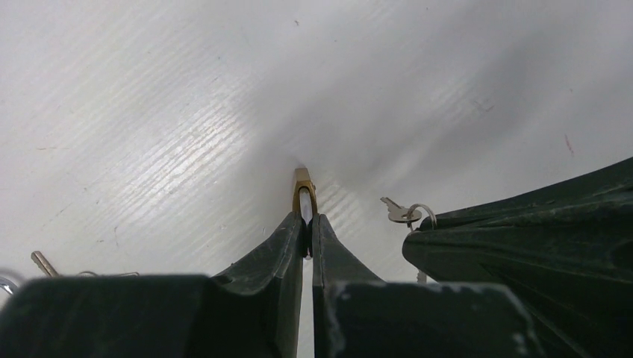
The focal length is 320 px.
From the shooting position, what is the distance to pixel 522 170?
0.21m

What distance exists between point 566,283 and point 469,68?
145 millimetres

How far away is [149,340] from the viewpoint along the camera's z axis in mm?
31

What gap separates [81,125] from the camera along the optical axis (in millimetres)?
158

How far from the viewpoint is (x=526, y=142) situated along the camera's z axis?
0.664 feet

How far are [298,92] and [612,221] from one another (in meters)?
0.14

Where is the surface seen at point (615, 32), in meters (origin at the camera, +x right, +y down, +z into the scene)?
(0.181, -0.092, 0.197)

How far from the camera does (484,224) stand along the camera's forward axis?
110mm

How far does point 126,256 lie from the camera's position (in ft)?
0.57

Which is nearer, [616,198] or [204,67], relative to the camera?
[616,198]

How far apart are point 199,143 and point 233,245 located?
60mm

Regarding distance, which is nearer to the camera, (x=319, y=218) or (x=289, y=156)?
(x=319, y=218)

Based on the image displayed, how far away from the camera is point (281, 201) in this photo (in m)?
0.18

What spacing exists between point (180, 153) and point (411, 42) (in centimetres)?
13.8

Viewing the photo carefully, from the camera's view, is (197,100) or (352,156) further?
(352,156)

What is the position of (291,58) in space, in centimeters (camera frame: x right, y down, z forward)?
(-1.5, -6.5, 16.8)

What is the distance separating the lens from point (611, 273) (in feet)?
0.22
